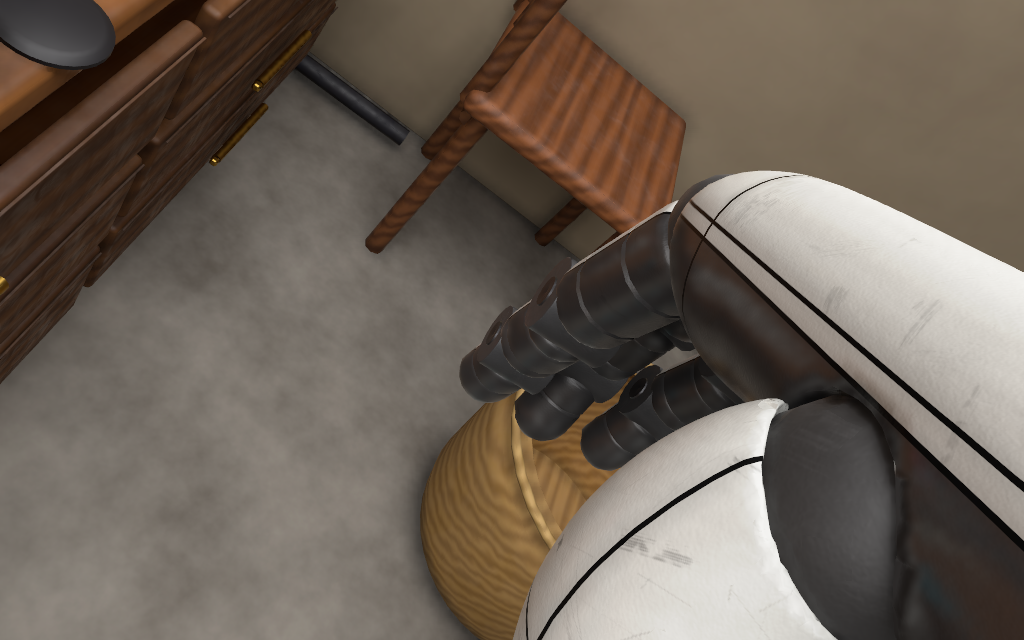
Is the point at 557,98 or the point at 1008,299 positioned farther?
the point at 557,98

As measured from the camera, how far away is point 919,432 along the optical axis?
92 mm

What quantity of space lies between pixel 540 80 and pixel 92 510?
1.064 m

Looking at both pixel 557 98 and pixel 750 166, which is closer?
pixel 557 98

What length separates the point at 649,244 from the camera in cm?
18.3

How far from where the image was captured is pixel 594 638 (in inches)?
4.21

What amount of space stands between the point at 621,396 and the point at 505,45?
4.102 ft

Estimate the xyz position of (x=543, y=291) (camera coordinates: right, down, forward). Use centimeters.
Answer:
(0.9, -0.8, 23.4)

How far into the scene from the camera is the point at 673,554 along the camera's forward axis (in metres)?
0.102

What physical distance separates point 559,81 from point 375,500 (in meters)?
0.870

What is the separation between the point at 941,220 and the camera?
76.20 inches

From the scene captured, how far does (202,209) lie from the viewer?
1627 millimetres

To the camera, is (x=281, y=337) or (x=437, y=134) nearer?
(x=281, y=337)

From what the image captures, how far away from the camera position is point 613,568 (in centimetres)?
10.7

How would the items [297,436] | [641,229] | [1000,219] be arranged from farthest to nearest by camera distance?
[1000,219] > [297,436] > [641,229]

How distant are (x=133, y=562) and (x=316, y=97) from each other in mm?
1141

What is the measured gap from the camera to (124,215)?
1136mm

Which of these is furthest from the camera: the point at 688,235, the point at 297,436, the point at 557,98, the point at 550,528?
the point at 557,98

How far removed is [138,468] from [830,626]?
1370mm

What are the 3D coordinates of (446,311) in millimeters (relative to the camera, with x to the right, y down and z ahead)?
(-143, -19, 1875)

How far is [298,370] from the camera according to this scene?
157.1 centimetres

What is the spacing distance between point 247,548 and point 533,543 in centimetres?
45.3

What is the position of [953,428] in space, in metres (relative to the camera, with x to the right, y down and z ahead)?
(0.045, 0.011, 0.088)
